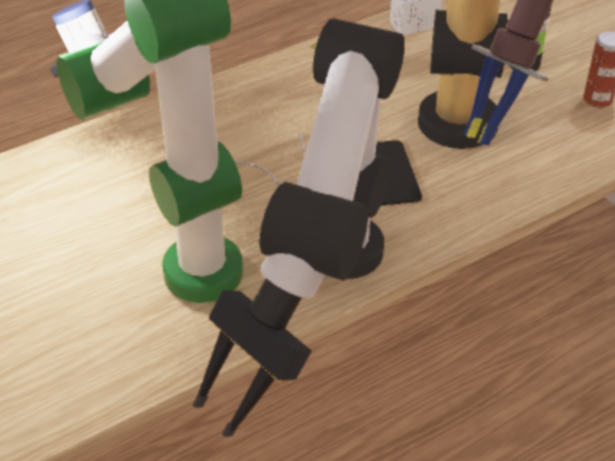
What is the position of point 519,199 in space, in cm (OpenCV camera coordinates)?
(34.9, -5.2, 171.3)

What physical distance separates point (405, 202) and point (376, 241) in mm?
139

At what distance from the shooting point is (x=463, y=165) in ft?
5.82

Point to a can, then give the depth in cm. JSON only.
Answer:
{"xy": [605, 68], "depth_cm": 183.1}

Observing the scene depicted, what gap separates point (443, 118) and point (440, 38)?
173mm

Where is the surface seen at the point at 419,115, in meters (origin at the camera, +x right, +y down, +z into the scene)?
(0.199, -0.205, 1.826)

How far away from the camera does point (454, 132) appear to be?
178.4cm

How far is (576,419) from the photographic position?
2312mm

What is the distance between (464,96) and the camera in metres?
1.76

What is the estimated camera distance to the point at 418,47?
2.04m

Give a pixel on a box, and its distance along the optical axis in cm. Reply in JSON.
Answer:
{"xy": [415, 7], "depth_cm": 203.4}

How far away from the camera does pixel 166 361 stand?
145.7 cm

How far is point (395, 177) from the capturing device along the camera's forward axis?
1738 mm

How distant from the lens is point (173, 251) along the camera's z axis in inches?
61.74
